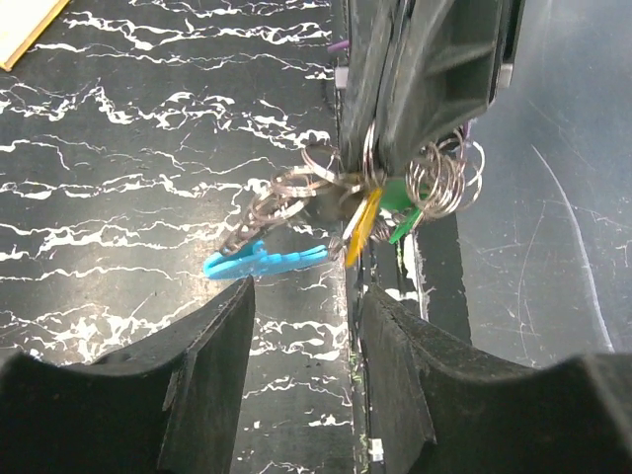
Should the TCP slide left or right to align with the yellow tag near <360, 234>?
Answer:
right
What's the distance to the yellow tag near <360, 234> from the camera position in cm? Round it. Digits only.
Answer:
14
